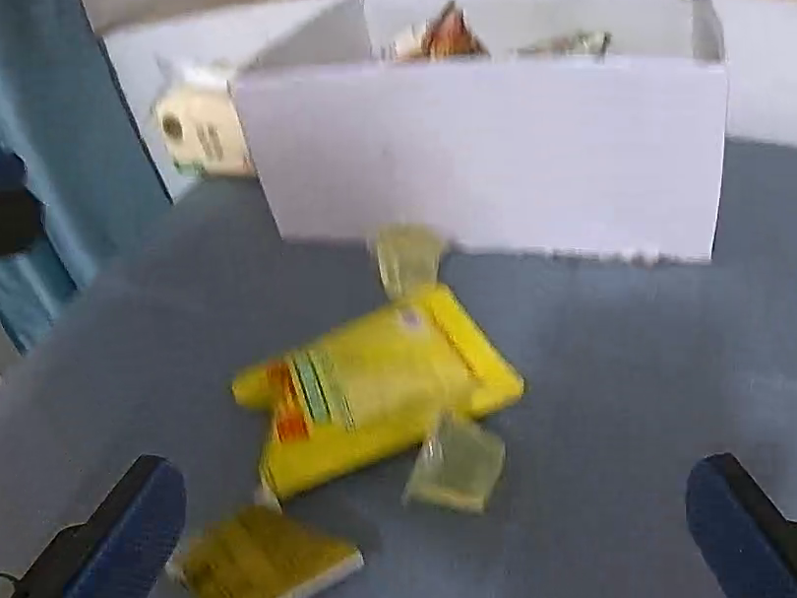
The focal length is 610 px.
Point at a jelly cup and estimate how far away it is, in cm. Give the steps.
Pixel: (405, 253)
Opposite edges: (377, 267), (444, 248)
Size in the image = sqrt((444 - 377)^2 + (267 - 248)^2) = 70 px
Physical size ≈ 4.0 cm
Distance = focal length * physical size / size in the image = 610 * 4.0 / 70 = 34.9 cm
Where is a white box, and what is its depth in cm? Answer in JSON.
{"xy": [491, 158], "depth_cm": 32.0}
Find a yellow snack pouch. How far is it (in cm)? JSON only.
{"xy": [371, 395], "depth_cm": 27.5}
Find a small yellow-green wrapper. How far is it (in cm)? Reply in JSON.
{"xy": [265, 563], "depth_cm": 20.0}
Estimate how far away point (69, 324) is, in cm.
37.7
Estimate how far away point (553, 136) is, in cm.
30.1
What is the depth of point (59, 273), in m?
0.730
